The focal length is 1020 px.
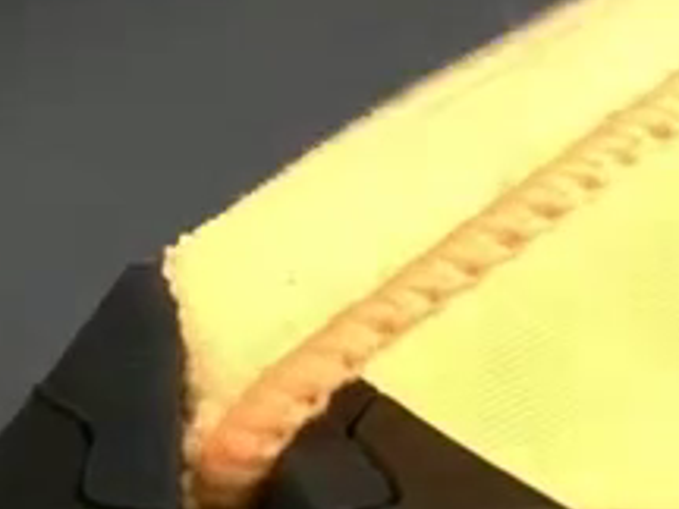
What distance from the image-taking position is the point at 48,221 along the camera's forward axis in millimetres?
271

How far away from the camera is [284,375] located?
0.264ft

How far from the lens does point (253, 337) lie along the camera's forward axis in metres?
0.088

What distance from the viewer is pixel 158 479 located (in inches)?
2.54

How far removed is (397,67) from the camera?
289 mm

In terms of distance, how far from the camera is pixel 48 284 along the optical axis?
26.9cm

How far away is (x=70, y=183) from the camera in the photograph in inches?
10.74

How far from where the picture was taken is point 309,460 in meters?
0.069

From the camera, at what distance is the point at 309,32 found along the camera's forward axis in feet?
0.938
